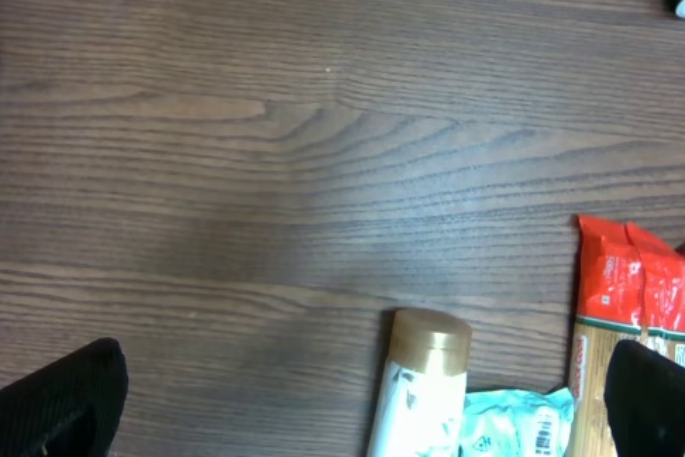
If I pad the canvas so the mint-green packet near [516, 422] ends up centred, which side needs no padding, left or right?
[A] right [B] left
B

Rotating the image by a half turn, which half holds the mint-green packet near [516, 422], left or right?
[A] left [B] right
A

